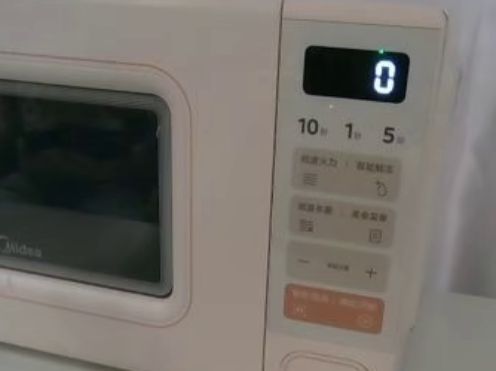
(1) how wide is the display at (x=363, y=74), more than 2 in? Answer in JSON.
Solution: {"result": false}
(2) Give the true size of the display at (x=363, y=74) along its longest axis. [inches] No need to be exact. Answer in JSON.
Solution: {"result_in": 2}
(3) So how far away from us is the display at (x=363, y=74) in this picture in inches? No need to be exact. Answer in JSON.
Solution: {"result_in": 11}
